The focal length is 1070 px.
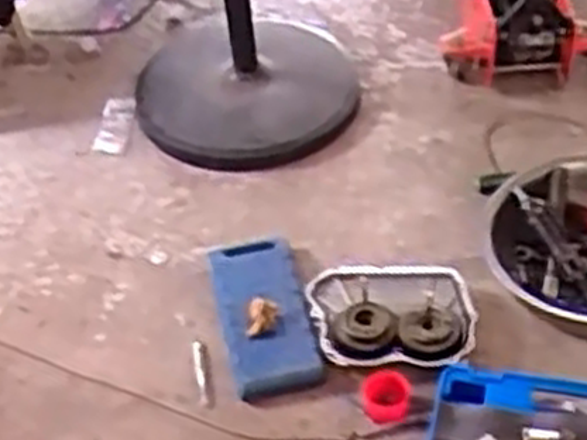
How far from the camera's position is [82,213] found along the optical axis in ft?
6.559

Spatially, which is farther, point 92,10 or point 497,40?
point 92,10

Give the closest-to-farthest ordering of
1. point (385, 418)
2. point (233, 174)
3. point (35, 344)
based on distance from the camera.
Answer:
point (385, 418)
point (35, 344)
point (233, 174)

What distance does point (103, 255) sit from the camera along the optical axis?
1.912 m

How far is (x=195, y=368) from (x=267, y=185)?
452mm

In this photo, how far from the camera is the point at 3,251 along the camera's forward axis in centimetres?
193.5

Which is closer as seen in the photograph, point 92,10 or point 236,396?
point 236,396

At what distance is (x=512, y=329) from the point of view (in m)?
1.762

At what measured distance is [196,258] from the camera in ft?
6.118

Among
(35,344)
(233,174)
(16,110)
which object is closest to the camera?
(35,344)

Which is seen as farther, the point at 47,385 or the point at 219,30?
the point at 219,30

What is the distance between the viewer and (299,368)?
167.4cm

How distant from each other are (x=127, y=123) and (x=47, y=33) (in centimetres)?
35.3

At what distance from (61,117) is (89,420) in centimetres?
83.7

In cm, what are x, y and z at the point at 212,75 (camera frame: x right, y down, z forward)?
(-16.1, -28.6, 215.5)

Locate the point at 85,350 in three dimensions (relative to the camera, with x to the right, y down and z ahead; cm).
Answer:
(-34.4, 21.7, 176.8)

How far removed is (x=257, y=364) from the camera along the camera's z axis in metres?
1.706

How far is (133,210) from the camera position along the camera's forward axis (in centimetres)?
198.9

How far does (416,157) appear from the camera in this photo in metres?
2.035

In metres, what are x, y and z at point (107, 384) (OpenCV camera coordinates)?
(-0.297, 0.263, 1.702)

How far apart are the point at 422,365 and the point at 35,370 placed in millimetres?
630

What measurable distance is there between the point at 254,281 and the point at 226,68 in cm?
54.7

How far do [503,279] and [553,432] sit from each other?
337 mm
